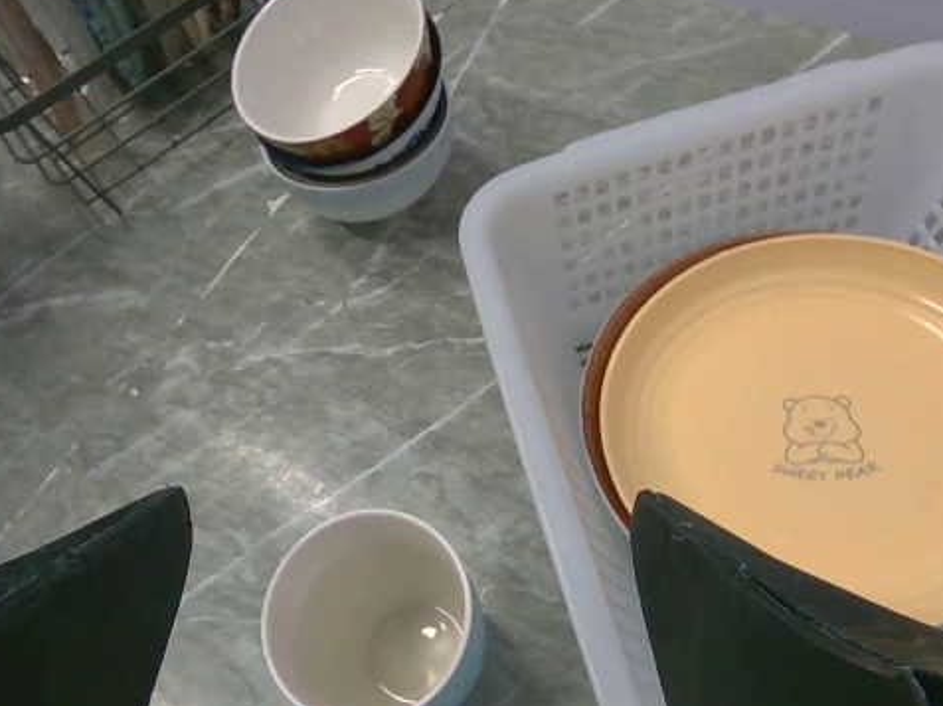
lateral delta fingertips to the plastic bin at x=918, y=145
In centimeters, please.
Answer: right by 24
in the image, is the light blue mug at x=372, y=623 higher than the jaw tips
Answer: no
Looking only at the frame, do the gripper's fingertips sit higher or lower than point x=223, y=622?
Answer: higher
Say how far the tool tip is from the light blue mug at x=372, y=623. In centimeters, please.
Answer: 24
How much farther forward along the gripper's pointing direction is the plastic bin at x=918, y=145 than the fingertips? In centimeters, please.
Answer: 26
